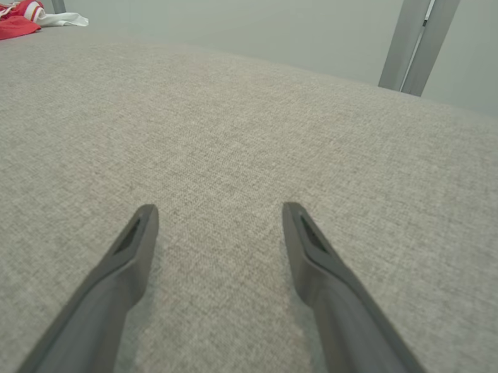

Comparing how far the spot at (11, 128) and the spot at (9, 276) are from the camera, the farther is the spot at (11, 128).
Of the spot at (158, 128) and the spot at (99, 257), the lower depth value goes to the spot at (99, 257).
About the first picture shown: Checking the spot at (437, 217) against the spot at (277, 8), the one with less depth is the spot at (437, 217).
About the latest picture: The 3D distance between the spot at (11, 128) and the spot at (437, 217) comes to 21.9 cm.
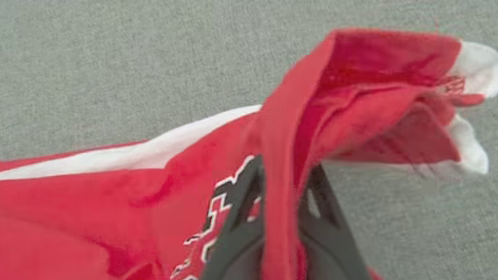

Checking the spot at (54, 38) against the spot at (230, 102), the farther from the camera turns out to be the spot at (54, 38).
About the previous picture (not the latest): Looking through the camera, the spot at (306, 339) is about 8.8 cm away.
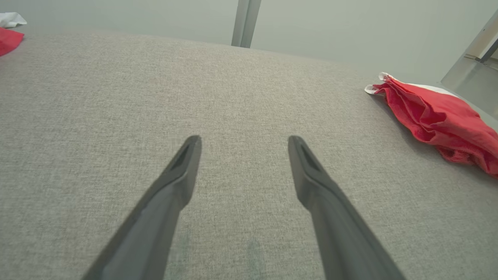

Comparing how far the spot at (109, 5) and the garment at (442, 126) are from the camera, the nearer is the garment at (442, 126).
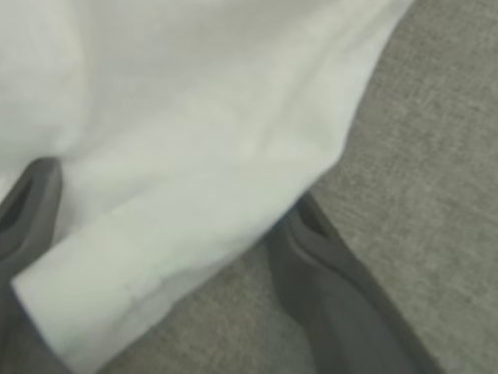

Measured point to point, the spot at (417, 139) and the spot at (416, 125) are 0.3 cm apart.
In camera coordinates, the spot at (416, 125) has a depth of 10.2 cm.
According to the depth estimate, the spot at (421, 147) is 10.0 cm from the camera.
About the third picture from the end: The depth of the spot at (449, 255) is 19.9 cm.
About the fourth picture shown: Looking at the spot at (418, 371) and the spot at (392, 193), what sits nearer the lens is the spot at (418, 371).
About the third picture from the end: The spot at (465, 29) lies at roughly 24.1 cm from the camera.
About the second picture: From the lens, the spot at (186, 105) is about 25.0 cm away.
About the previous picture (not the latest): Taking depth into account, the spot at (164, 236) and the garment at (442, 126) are 30.0 cm apart.
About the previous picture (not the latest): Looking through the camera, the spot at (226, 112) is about 23.5 cm away.
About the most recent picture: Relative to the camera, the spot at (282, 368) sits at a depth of 8.4 cm.
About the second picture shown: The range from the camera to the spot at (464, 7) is 24.8 cm.
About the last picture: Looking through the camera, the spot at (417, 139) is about 10.0 cm away.
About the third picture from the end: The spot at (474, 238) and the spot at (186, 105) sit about 16.5 cm from each other.
